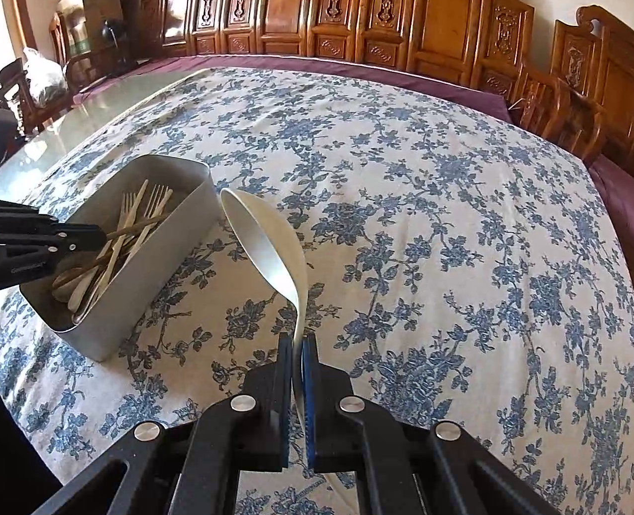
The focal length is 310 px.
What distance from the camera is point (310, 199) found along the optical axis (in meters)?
0.327

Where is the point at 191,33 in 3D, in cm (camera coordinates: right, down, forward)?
(-66.2, -125.5, 125.9)

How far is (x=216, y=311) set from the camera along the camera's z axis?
0.238 m

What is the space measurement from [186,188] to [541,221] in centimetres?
44.2

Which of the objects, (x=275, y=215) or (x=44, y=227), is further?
(x=44, y=227)

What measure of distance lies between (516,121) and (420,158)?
2.471ft

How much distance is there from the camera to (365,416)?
0.238 feet

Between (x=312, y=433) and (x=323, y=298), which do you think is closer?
(x=312, y=433)

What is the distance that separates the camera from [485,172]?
0.382 meters

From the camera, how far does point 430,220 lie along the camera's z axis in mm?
311

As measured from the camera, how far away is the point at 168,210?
30.4 centimetres

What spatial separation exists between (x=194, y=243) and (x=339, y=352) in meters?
0.167

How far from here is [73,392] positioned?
17.8cm

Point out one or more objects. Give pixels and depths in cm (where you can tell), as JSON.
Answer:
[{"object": "blue floral cloth", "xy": [448, 256], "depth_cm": 28.0}, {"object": "bare glass strip", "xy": [99, 116]}, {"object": "white ladle", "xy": [266, 246], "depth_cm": 14.2}, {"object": "tray", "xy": [140, 280], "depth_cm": 21.7}]

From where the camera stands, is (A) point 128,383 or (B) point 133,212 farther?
(B) point 133,212

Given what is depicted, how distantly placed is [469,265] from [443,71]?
1094 mm

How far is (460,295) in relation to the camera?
9.90 inches

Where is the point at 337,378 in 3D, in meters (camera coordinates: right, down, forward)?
(0.007, 0.039, 0.093)
